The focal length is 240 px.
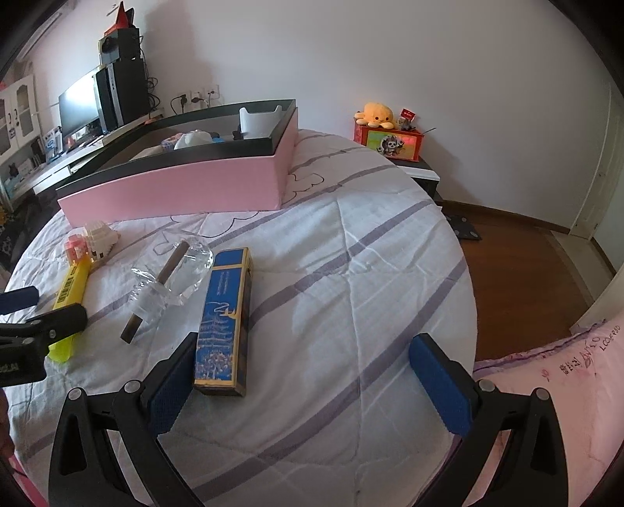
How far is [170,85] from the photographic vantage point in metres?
0.883

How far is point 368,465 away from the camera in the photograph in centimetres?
6.6

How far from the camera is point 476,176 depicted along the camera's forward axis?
1.259m

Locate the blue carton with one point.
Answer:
(224, 320)

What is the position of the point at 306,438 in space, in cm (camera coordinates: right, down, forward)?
(0.0, 6.6, 7.6)

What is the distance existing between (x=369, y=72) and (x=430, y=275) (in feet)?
4.186

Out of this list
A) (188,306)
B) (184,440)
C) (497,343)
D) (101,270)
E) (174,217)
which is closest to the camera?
(184,440)

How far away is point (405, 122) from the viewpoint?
1020 mm

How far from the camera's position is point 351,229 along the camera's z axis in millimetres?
162

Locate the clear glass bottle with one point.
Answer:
[172, 273]

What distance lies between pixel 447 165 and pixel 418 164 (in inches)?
16.26

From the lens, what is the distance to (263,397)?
88 mm

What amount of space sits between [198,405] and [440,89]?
1.537m

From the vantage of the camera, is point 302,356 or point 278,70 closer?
point 302,356

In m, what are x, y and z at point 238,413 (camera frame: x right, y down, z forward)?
(-0.028, 0.059, 0.082)

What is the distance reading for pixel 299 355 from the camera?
3.97 inches

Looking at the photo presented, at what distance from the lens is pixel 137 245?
15.8 cm

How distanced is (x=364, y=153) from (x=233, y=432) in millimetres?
299
